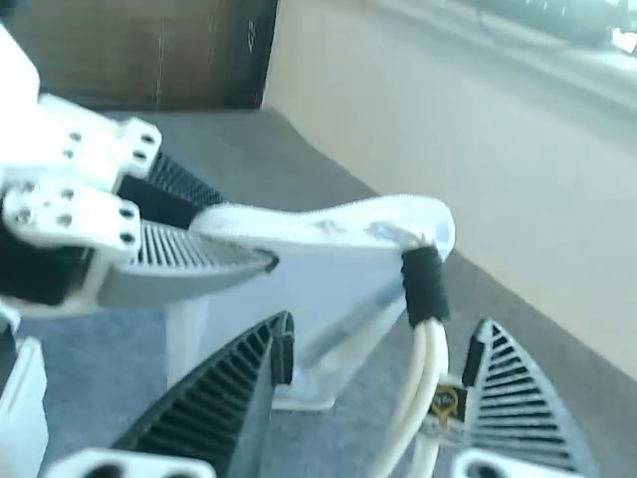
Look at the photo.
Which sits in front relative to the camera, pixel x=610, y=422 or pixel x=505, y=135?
Pixel x=610, y=422.
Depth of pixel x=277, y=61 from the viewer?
0.826m.
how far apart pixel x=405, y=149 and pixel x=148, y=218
0.525m.
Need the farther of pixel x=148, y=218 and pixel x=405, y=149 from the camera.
Pixel x=405, y=149.
